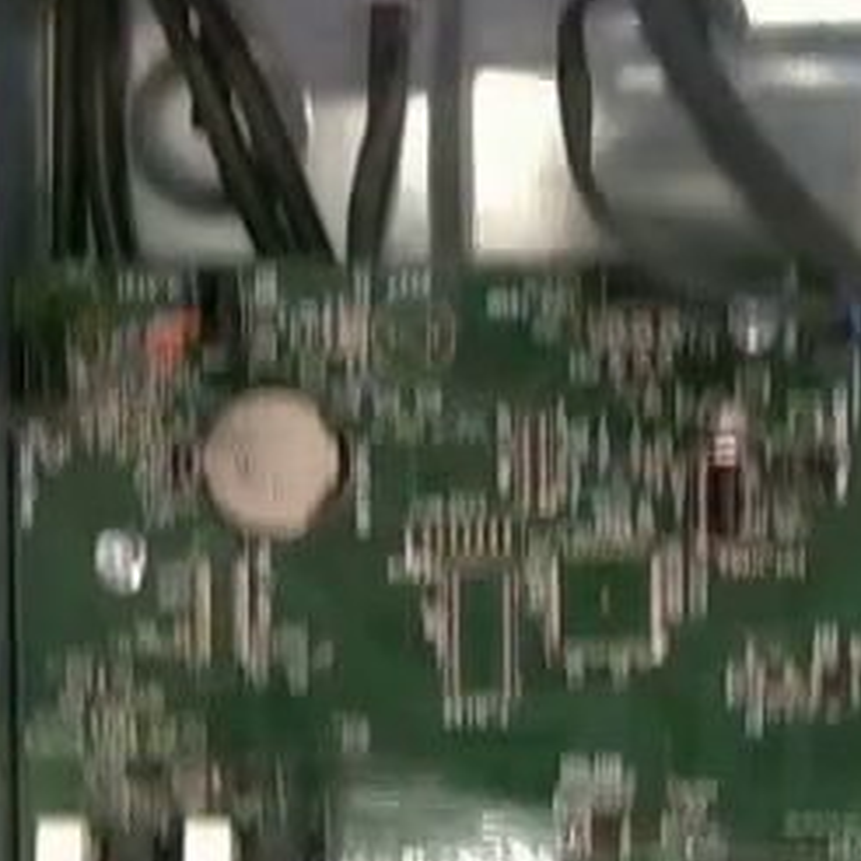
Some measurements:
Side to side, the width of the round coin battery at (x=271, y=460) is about 2.1 cm.
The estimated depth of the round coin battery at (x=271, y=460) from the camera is 20.1 cm.
